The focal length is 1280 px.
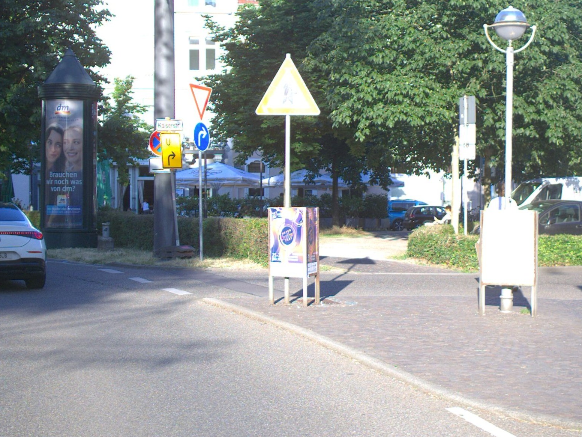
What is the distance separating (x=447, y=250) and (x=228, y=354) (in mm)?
14704

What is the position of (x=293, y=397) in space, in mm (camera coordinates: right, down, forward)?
(15, 1380, 10020)

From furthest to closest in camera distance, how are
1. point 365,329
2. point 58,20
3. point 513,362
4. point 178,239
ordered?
point 58,20
point 178,239
point 365,329
point 513,362

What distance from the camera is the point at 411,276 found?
24.9 m

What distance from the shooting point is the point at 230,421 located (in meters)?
8.94

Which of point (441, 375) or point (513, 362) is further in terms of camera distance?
point (513, 362)

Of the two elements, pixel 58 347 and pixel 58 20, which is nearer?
pixel 58 347

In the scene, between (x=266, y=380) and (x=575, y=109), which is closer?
(x=266, y=380)

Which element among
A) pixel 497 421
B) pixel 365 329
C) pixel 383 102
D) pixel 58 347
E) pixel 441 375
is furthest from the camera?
pixel 383 102

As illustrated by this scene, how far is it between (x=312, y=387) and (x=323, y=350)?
237 cm

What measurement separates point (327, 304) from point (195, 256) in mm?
9901

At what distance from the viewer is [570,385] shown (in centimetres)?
1044

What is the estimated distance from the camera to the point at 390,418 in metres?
8.91

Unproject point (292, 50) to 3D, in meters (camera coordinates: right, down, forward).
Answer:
(0.04, -5.21, 40.13)

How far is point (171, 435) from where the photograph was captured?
8371 mm

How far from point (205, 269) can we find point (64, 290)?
14.5 ft

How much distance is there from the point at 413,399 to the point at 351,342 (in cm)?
329

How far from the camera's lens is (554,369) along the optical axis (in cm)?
1136

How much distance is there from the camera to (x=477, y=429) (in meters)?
8.46

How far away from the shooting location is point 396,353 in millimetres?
12333

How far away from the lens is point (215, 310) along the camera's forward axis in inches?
683

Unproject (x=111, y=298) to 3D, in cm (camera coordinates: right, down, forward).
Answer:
(-275, 121, 1971)

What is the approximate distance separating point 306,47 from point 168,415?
103ft
